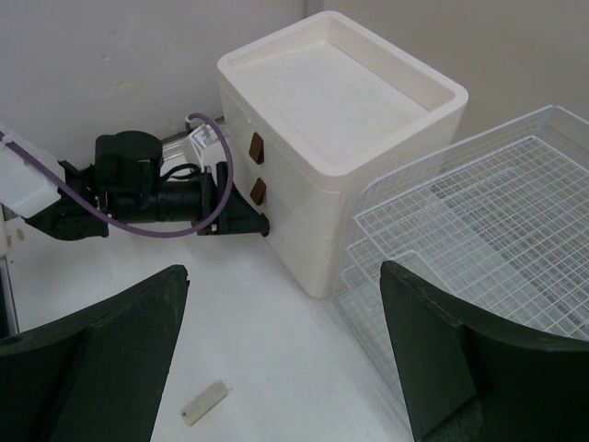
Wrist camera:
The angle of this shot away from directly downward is 39 deg.
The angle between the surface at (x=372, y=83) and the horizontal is 1 deg.
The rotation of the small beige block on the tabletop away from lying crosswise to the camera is 42 deg.
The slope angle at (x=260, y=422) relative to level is 0 deg.
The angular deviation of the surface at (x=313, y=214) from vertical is 0 deg.
